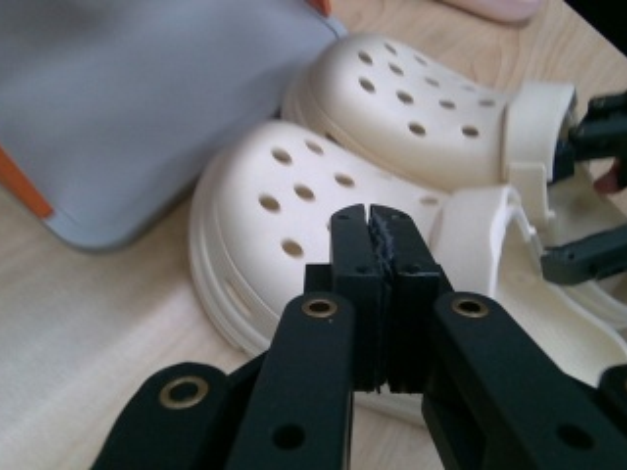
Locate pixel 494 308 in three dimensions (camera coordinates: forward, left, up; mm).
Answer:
(70, -30, -12)

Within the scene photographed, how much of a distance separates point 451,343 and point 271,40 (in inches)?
11.31

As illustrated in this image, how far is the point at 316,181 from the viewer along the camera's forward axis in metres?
0.206

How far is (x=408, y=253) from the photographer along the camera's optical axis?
0.083 metres

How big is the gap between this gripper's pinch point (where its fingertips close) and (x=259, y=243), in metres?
0.079

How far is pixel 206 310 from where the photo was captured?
212 millimetres

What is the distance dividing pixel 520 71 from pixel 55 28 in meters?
0.372

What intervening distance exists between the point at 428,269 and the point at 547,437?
0.118 feet

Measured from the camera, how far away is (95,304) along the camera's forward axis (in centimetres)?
20.6

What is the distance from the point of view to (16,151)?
219mm

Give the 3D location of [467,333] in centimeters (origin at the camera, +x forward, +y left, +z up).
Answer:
(6.5, -2.4, -1.5)

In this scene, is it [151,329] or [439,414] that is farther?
[151,329]

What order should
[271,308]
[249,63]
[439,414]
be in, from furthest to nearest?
[249,63], [271,308], [439,414]

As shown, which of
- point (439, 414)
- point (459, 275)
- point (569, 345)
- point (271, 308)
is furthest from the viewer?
point (569, 345)

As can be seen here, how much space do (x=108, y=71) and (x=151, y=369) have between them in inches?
6.93

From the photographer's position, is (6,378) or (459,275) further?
(6,378)

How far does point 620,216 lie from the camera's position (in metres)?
0.234

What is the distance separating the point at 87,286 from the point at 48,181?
5.8cm

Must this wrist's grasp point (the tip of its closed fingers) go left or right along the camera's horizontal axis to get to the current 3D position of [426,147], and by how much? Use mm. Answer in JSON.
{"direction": "right", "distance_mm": 46}

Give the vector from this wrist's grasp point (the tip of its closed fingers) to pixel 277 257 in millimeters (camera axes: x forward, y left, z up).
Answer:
(70, 29, -3)

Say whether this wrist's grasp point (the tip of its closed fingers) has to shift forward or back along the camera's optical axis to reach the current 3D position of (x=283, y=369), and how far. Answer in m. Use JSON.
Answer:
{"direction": "back", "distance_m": 0.054}

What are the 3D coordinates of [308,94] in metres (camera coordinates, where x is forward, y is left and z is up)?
(0.240, 0.003, 0.079)

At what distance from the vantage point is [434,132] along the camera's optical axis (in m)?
0.222

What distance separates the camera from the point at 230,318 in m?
0.200

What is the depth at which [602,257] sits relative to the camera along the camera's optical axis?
18.2cm

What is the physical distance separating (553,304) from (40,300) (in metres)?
0.259

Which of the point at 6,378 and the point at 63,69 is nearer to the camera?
the point at 6,378
